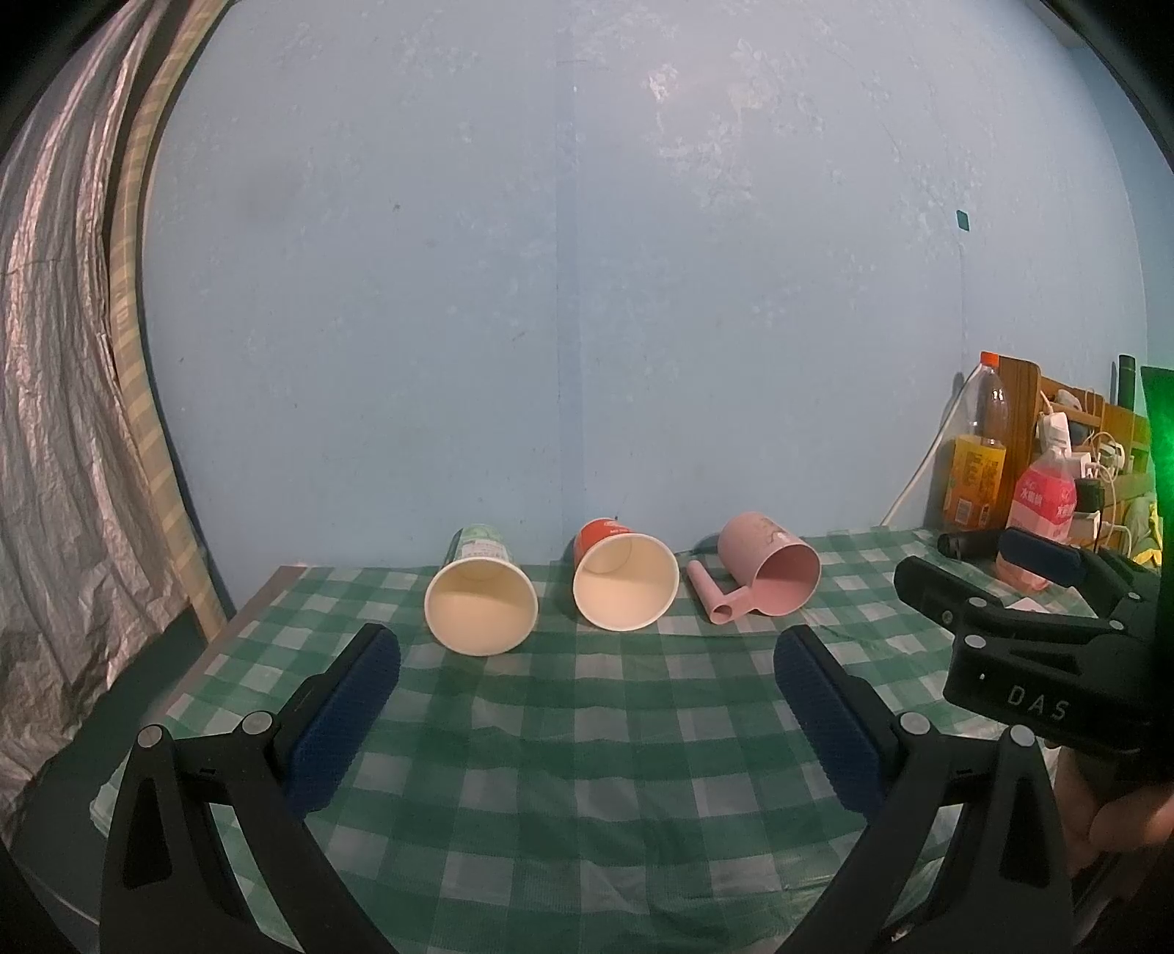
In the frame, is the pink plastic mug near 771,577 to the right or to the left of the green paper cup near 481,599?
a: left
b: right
b: right
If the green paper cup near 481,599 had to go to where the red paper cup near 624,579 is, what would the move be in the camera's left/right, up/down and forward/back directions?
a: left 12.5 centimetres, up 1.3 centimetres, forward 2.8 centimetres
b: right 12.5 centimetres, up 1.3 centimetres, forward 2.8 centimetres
b: right 12.5 centimetres, up 1.3 centimetres, forward 2.8 centimetres
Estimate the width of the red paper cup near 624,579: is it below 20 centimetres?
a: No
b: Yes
b: Yes
